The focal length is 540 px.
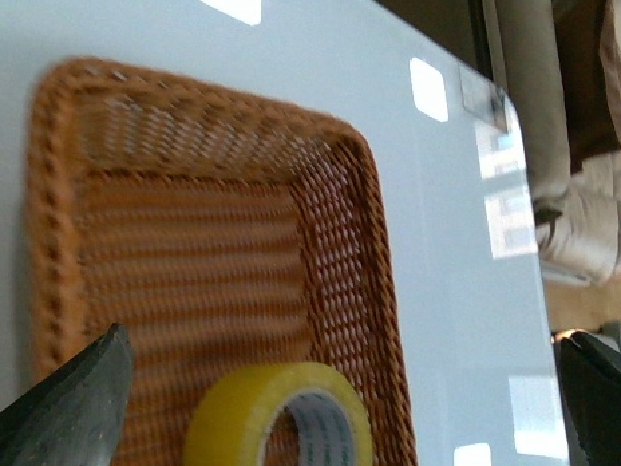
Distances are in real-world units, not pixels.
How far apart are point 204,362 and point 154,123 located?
0.470 feet

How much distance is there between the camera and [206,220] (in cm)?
34.7

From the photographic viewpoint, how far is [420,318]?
0.522 m

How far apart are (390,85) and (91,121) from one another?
384 mm

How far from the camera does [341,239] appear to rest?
39.1 cm

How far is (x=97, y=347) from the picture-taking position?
89 mm

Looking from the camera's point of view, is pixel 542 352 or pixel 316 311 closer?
pixel 316 311

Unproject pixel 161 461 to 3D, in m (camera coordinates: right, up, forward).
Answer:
(-0.082, -0.125, 0.288)

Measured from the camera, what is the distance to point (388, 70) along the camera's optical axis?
58.2cm

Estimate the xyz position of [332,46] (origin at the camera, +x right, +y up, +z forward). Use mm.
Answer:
(21, 180, 516)

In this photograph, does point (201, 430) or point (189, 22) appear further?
point (189, 22)

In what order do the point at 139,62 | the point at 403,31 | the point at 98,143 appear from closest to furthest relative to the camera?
the point at 98,143 → the point at 139,62 → the point at 403,31

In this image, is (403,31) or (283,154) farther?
(403,31)

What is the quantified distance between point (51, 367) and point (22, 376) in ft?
0.208

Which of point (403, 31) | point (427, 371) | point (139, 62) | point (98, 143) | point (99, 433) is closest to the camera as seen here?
point (99, 433)

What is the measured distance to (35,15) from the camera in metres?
0.300

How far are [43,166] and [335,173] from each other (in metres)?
0.216

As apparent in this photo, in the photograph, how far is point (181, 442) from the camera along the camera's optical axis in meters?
0.299

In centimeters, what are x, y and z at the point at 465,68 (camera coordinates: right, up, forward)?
(21.2, 22.5, 73.9)

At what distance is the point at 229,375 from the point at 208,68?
22.2 centimetres

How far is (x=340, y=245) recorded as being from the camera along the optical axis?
391mm

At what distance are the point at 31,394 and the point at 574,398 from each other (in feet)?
0.302

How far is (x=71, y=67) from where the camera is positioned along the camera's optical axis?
23.7 centimetres
